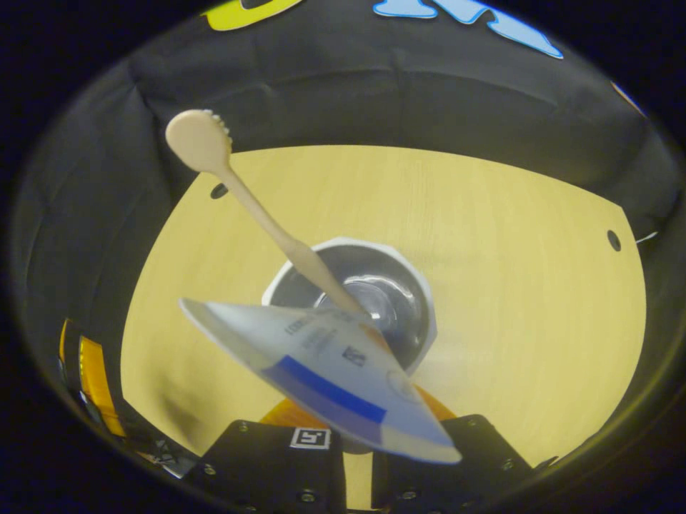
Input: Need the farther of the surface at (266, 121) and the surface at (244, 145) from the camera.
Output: the surface at (244, 145)
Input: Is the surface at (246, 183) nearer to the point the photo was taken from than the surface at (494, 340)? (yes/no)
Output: no
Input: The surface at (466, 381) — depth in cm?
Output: 20.3 cm
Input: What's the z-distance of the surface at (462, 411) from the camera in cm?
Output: 18.4 cm
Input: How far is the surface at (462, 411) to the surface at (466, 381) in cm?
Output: 4.6 cm
